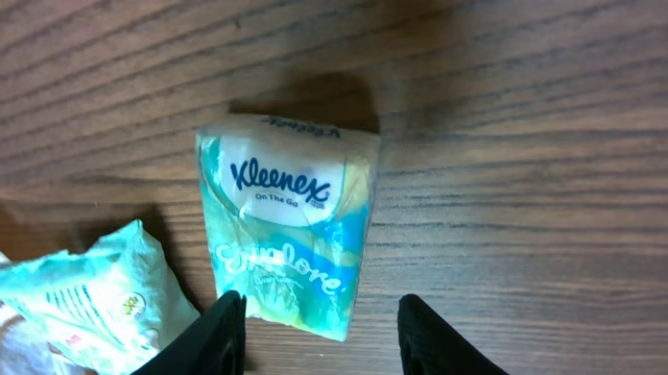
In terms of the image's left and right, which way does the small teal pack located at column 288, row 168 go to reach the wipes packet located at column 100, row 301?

left

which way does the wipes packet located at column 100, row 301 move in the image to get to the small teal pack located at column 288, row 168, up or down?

up

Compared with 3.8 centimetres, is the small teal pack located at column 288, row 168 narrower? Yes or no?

no

